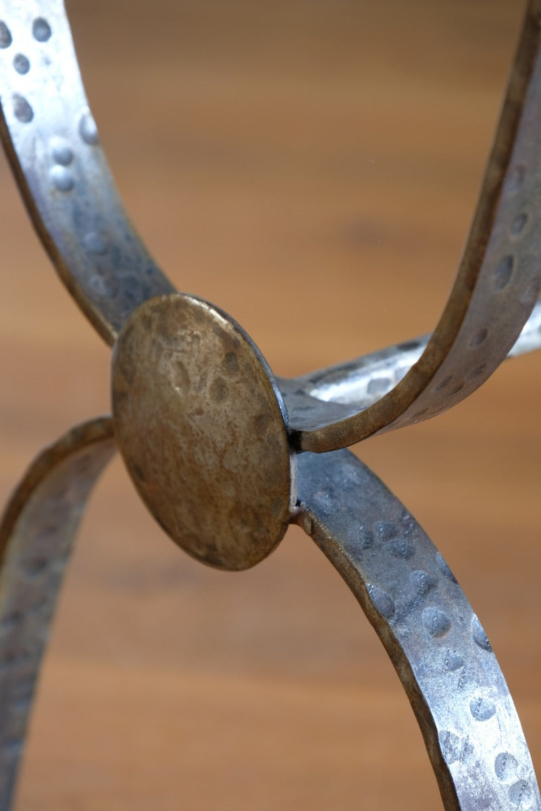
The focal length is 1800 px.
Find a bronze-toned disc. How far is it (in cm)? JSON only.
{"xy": [202, 430], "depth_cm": 31.1}
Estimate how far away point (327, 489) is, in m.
0.31
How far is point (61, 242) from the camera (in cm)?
35.2
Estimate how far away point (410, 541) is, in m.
0.30
